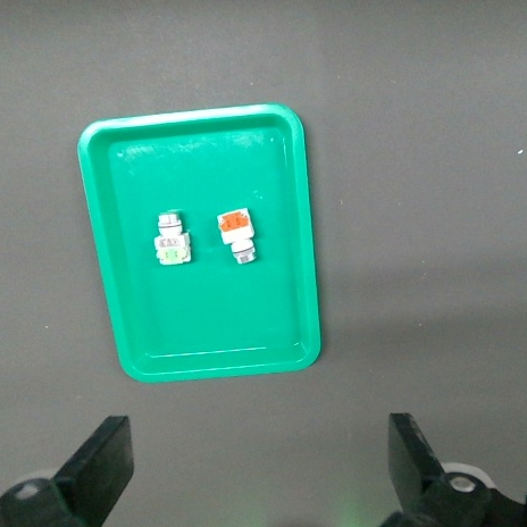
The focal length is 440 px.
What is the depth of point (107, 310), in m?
0.584
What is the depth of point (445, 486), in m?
0.105
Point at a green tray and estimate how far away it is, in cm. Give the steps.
Position in the image: (206, 323)
Endpoints: (188, 112), (213, 378)
Span in pixels = sqrt((213 - 188)**2 + (378 - 112)**2) = 267 px
Real span ~ 33.1 cm
Depth = focal length * real span / span in pixels = 440 * 33.1 / 267 = 54.5 cm
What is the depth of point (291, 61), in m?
0.510
